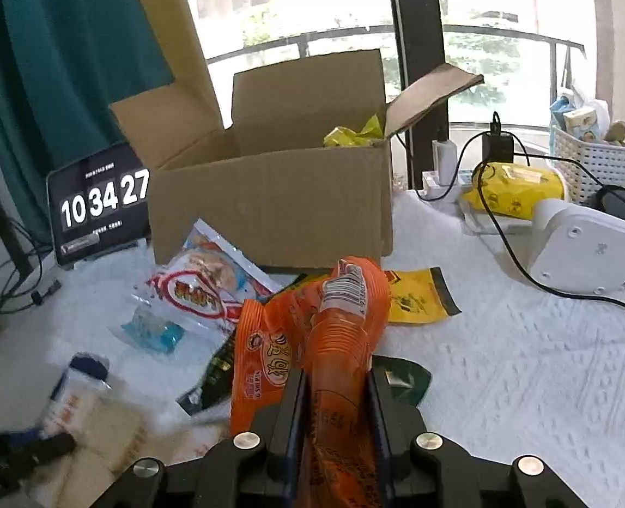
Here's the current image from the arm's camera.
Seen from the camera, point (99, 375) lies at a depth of 10.5 inches.
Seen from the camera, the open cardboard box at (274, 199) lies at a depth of 12.5 inches.
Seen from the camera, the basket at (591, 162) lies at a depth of 11.5 inches.
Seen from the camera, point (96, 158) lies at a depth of 19.0 inches.
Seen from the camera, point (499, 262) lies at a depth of 12.4 inches.
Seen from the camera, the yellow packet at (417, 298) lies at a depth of 11.1 inches.
